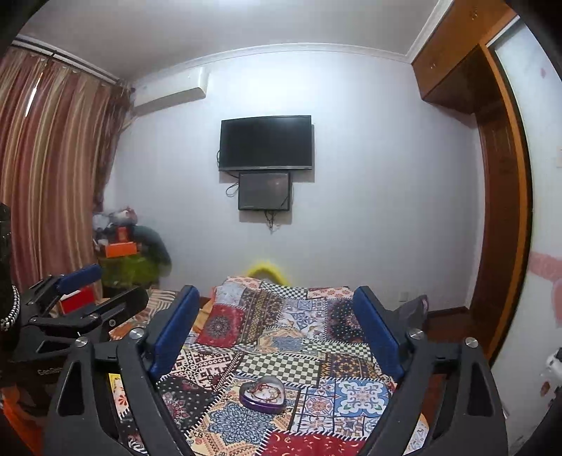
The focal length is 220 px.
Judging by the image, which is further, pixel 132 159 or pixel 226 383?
pixel 132 159

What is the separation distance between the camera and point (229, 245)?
5.774ft

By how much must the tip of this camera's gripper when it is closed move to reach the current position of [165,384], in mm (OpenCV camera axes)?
(-248, 315, 231)

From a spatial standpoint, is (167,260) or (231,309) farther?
(167,260)

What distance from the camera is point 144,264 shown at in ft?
5.331

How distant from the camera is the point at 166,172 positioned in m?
1.776

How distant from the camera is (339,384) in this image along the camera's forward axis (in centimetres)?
41.7

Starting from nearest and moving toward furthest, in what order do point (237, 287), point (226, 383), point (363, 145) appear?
1. point (226, 383)
2. point (237, 287)
3. point (363, 145)

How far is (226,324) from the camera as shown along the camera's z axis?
31.74 inches

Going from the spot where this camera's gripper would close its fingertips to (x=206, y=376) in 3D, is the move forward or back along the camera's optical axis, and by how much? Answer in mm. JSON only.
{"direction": "forward", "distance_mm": 309}

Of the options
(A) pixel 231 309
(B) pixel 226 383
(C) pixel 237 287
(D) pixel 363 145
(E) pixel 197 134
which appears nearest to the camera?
(B) pixel 226 383

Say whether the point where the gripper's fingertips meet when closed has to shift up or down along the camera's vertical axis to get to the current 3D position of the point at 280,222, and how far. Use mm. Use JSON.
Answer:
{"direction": "up", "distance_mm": 113}

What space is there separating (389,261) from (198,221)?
162.9 cm

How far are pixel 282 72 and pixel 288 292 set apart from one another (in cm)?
176.8

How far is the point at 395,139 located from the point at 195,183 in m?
1.717

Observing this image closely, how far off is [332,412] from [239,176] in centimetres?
157.4

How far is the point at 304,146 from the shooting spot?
4.982 feet

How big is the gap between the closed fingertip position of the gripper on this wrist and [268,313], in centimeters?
78.8

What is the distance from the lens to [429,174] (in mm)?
1438

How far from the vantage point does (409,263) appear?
5.105 ft

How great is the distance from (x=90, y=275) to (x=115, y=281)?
177.8 centimetres

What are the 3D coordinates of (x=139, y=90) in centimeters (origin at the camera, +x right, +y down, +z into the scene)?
(-142.2, -151.1, 161.1)

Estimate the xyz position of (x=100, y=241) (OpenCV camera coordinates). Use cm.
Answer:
(-148.7, 8.4, 143.6)

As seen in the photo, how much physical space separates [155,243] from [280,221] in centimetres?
108.5

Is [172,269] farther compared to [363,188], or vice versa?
[172,269]

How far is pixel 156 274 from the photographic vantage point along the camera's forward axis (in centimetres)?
182.3

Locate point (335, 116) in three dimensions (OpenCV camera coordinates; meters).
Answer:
(0.499, -0.928, 1.513)
